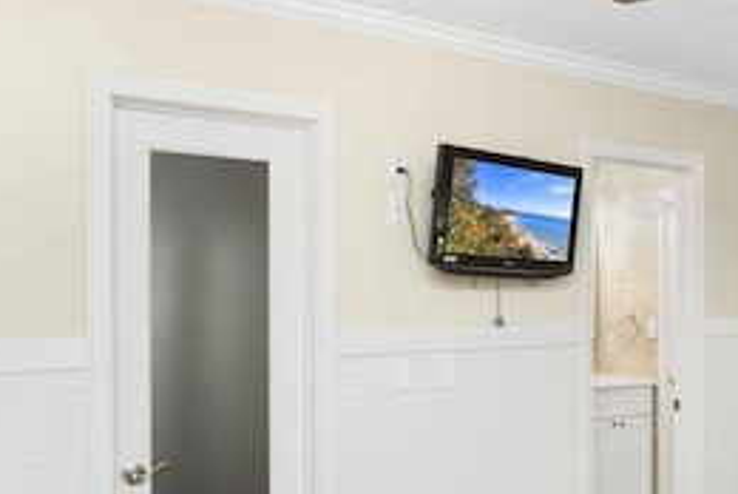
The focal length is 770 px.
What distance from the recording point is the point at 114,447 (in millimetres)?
2387

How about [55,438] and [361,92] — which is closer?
[55,438]

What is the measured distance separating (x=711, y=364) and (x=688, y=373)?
118 mm

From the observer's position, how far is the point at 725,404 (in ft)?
11.0

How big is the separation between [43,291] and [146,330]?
0.30 m

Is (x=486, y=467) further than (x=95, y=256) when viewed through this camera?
Yes

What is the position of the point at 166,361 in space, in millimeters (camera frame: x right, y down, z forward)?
(-602, 368, 2502)

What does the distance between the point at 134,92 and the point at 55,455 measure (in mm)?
1062

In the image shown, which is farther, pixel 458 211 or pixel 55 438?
pixel 458 211

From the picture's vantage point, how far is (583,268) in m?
3.07

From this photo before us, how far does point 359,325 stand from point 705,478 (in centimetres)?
187

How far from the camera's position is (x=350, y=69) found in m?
2.74

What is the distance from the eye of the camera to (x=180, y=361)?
8.26 feet

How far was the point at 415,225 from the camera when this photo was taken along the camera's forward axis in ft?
9.16

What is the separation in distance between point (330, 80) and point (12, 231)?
1068 mm

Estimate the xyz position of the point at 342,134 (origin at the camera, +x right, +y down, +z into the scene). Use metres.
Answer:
(-0.07, -0.37, 2.71)

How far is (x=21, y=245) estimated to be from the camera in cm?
231

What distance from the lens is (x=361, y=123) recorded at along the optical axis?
8.99 ft

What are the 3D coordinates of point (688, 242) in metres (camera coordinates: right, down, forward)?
(1.51, -0.02, 3.40)

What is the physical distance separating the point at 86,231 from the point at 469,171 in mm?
1239

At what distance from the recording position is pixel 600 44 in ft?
9.69
